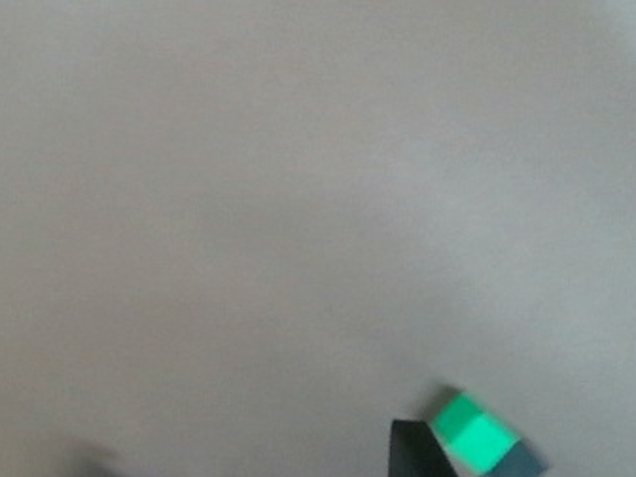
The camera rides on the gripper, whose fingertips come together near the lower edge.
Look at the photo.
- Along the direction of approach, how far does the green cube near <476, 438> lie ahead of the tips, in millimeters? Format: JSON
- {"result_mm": 342}
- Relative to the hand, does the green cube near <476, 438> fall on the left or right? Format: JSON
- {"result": "right"}
